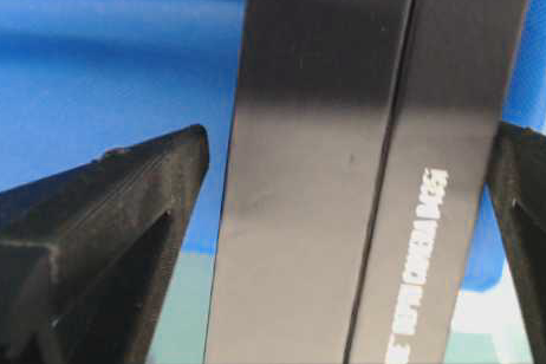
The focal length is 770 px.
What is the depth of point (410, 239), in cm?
15.8
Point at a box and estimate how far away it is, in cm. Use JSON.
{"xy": [375, 118], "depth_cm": 15.0}
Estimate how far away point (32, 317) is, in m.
0.088
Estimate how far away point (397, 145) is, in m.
0.152
